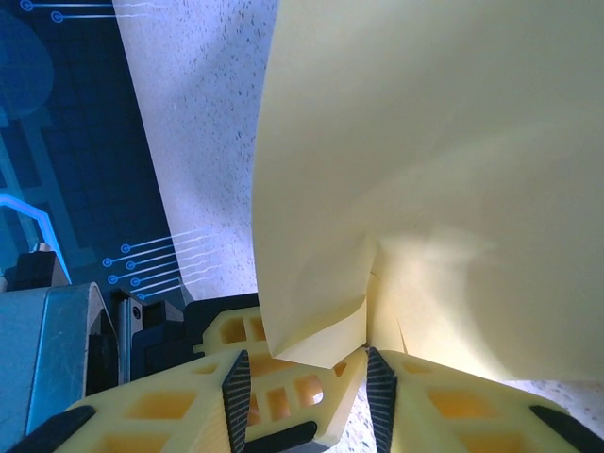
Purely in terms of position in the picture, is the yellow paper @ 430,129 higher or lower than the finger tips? Higher
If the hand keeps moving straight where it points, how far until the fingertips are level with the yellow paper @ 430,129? Around 1.2 in
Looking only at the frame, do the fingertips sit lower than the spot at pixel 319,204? Yes
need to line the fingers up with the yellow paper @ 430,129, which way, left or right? Right
